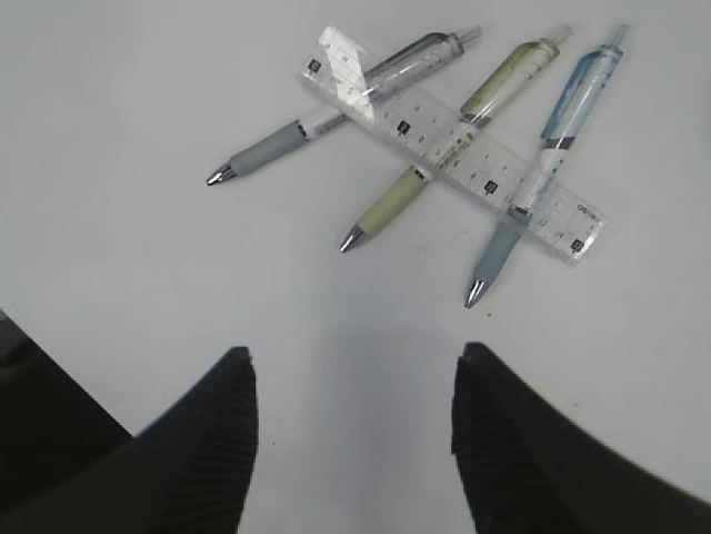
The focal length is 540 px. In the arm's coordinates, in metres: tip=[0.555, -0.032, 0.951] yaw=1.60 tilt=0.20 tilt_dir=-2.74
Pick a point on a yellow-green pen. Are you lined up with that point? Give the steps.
Yellow-green pen: at (391, 198)
Going straight down, the gripper lands at: (369, 224)
Gap right in the image ≈ 0.010 m
Gap up in the image ≈ 0.013 m
Image right, in the arm's axes = (cos(yaw), sin(yaw)) = (cos(1.60), sin(1.60)) = (-0.029, 1.000)
Image up, in the arm's axes = (-sin(yaw), cos(yaw)) = (-1.000, -0.029)
Move = gap right × image right + gap up × image up = 0.010 × (-0.029, 1.000) + 0.013 × (-1.000, -0.029) = (-0.013, 0.010) m
Goal = tip + move = (0.555, -0.032) + (-0.013, 0.010) = (0.542, -0.022) m
Distance to move = √((-0.013)² + 0.010²) = 0.016 m
Lined up (within 0.02 m)? 0.016 < 0.02, so yes
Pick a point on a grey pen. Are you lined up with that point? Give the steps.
Grey pen: at (291, 139)
Going straight down, the gripper lands at: (369, 224)
Gap right in the image ≈ -0.039 m
Gap up in the image ≈ 0.041 m
Image right, in the arm's axes = (cos(yaw), sin(yaw)) = (cos(1.60), sin(1.60)) = (-0.029, 1.000)
Image up, in the arm's axes = (-sin(yaw), cos(yaw)) = (-1.000, -0.029)
Move = gap right × image right + gap up × image up = -0.039 × (-0.029, 1.000) + 0.041 × (-1.000, -0.029) = (-0.040, -0.040) m
Goal = tip + move = (0.555, -0.032) + (-0.040, -0.040) = (0.515, -0.072) m
Distance to move = √((-0.040)² + (-0.040)²) = 0.057 m
Lined up (within 0.02 m)? 0.057 ≥ 0.02, so no
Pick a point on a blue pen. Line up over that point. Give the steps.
Blue pen: at (502, 239)
Going straight down, the gripper lands at: (369, 224)
Gap right in the image ≈ 0.065 m
Gap up in the image ≈ -0.007 m
Image right, in the arm's axes = (cos(yaw), sin(yaw)) = (cos(1.60), sin(1.60)) = (-0.029, 1.000)
Image up, in the arm's axes = (-sin(yaw), cos(yaw)) = (-1.000, -0.029)
Move = gap right × image right + gap up × image up = 0.065 × (-0.029, 1.000) + (-0.007) × (-1.000, -0.029) = (0.005, 0.065) m
Goal = tip + move = (0.555, -0.032) + (0.005, 0.065) = (0.560, 0.033) m
Distance to move = √(0.005² + 0.065²) = 0.065 m
Lined up to begin with (within 0.02 m)? 0.065 ≥ 0.02, so no
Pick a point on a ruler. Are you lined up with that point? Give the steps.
Ruler: at (486, 176)
Going straight down, the gripper lands at: (369, 224)
Gap right in the image ≈ 0.056 m
Gap up in the image ≈ 0.024 m
Image right, in the arm's axes = (cos(yaw), sin(yaw)) = (cos(1.60), sin(1.60)) = (-0.029, 1.000)
Image up, in the arm's axes = (-sin(yaw), cos(yaw)) = (-1.000, -0.029)
Move = gap right × image right + gap up × image up = 0.056 × (-0.029, 1.000) + 0.024 × (-1.000, -0.029) = (-0.026, 0.055) m
Goal = tip + move = (0.555, -0.032) + (-0.026, 0.055) = (0.529, 0.023) m
Distance to move = √((-0.026)² + 0.055²) = 0.061 m
Lined up (within 0.02 m)? 0.061 ≥ 0.02, so no
